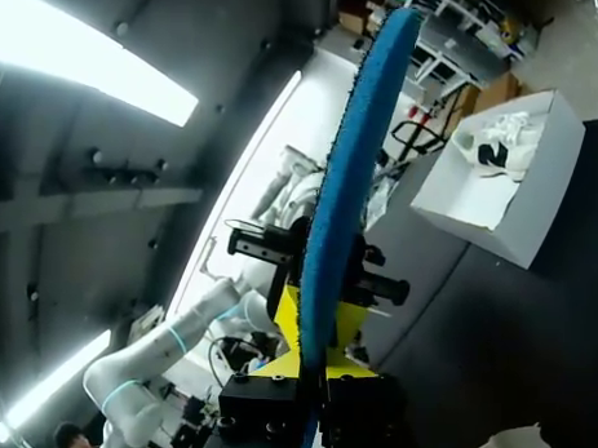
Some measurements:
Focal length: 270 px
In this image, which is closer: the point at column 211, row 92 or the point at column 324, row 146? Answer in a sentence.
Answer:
Looking at the point at column 211, row 92 and the point at column 324, row 146, the camera sits closer to the point at column 211, row 92.
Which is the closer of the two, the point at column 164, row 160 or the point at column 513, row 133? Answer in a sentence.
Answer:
Depth-wise, of the point at column 164, row 160 and the point at column 513, row 133, the nearer is the point at column 513, row 133.
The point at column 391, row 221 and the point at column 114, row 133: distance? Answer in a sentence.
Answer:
Going straight from the point at column 391, row 221 to the point at column 114, row 133 covers 2.99 meters.
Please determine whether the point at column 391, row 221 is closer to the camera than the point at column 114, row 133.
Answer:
Yes.
